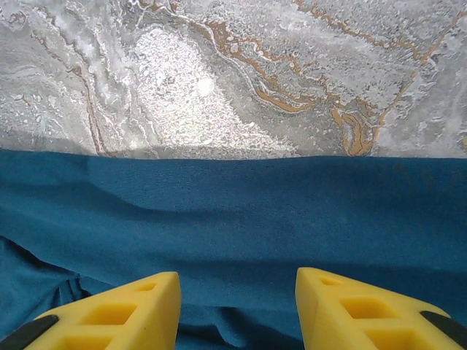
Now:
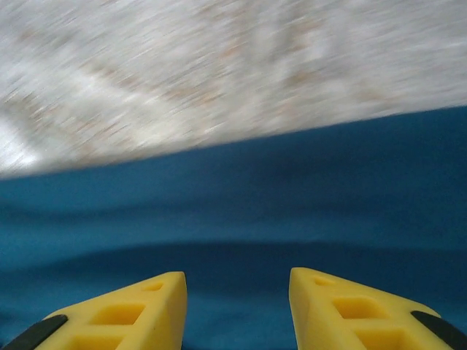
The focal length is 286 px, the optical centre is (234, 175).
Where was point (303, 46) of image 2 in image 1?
out of view
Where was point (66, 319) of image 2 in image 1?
on the gripper
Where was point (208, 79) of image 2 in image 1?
[432, 36]
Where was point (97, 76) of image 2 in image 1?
[304, 15]
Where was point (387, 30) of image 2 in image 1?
out of view
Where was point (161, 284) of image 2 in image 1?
on the gripper
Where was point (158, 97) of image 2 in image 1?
[368, 45]
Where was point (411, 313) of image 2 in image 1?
on the gripper
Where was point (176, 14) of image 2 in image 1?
out of view
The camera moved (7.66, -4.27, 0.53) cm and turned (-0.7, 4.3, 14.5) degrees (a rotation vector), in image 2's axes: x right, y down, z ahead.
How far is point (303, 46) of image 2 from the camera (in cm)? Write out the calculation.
In image 1: out of view, so can't triangulate
Estimated depth ≈ 12.1 cm
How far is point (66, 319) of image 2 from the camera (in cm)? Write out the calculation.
In image 1: it moves with the camera, so can't triangulate
Estimated depth ≈ 6.3 cm
